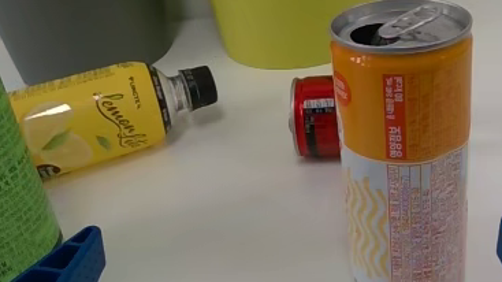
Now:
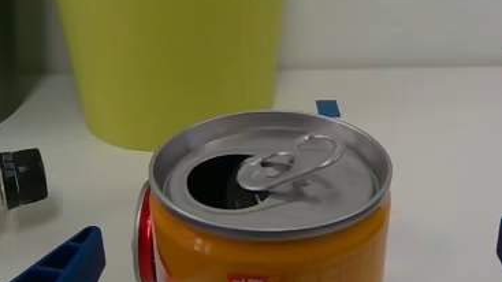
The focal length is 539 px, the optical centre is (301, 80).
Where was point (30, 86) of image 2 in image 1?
[175, 30]
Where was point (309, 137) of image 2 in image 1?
[420, 8]
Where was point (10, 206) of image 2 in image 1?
[194, 107]
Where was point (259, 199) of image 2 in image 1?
[393, 41]
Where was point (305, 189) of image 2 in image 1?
[419, 35]
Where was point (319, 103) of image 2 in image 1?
hidden
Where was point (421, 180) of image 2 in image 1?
out of view
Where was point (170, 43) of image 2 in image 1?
out of view
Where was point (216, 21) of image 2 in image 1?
out of view
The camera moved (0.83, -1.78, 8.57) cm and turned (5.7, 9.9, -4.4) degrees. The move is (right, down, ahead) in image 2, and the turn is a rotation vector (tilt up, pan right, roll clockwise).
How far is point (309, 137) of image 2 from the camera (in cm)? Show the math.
In image 1: (420, 8)
Lens distortion: small
Without the rotation = (420, 8) rotated by (-5.7, -9.9, 4.4) degrees = (327, 69)
Parallax in y = 69 − 137 = -68 px
Pixels from centre = 69 − 80 = -11 px
Depth = (focal length × move down − pixels from centre × move ahead) / parallax = (539 × (-1.78) − (-11) × 8.57) / (-68) = (-959.42 − (-94.27)) / (-68) = -865.15 / (-68) = 12.7 cm
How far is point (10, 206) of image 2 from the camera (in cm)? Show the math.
In image 1: (194, 107)
Lens distortion: small
Without the rotation = (194, 107) rotated by (-5.7, -9.9, 4.4) degrees = (87, 152)
Parallax in x = 87 − 10 = 77 px
Pixels from centre = 87 − 301 = -214 px
Depth = (focal length × move right − pixels from centre × move ahead) / parallax = (539 × 0.83 − (-214) × 8.57) / 77 = (447.37 − (-1833.98)) / 77 = 2281.35 / 77 = 29.6 cm
